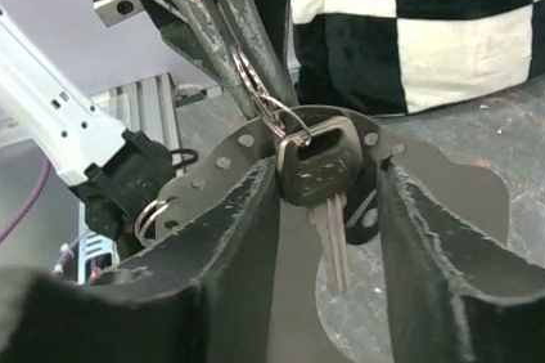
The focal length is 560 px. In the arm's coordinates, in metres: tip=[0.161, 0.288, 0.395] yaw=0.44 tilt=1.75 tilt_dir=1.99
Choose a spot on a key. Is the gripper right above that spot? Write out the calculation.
Key: pixel (316, 164)
Spot straight below the gripper: (328, 172)
Gap right in the image: about -0.002 m
Gap up in the image: about 0.000 m
Image right, in the arm's axes = (cos(yaw), sin(yaw)) = (cos(0.44), sin(0.44)) = (0.905, 0.426)
Image up, in the arm's axes = (-sin(yaw), cos(yaw)) = (-0.426, 0.905)
Move = gap right * image right + gap up * image up = -0.002 * (0.905, 0.426) + 0.000 * (-0.426, 0.905) = (-0.002, -0.001) m
Target = tip + move = (0.161, 0.288) + (-0.002, -0.001) = (0.159, 0.287) m
Distance to move = sqrt((-0.002)^2 + (-0.001)^2) = 0.002 m
Lined up (within 0.02 m)? 0.002 < 0.02, so yes
